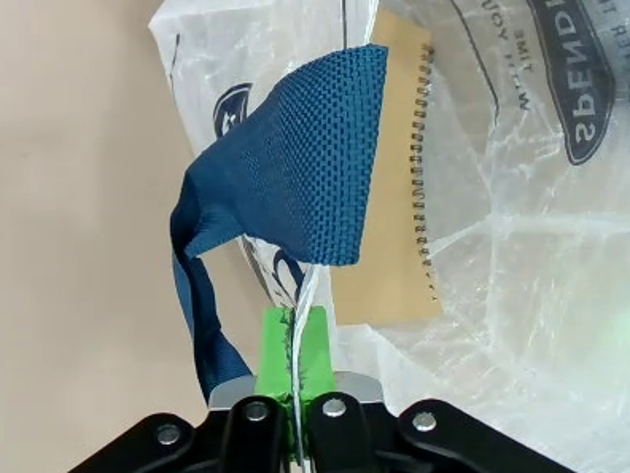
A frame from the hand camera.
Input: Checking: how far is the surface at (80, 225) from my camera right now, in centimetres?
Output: It's about 35.4 cm away.
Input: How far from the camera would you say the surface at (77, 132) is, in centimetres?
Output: Around 34.4 cm.
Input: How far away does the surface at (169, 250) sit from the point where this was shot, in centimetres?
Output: Roughly 37.4 cm.
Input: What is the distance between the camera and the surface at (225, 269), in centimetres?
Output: 38.8 cm or so.
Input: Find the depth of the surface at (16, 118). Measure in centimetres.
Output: Close to 33.0 cm.
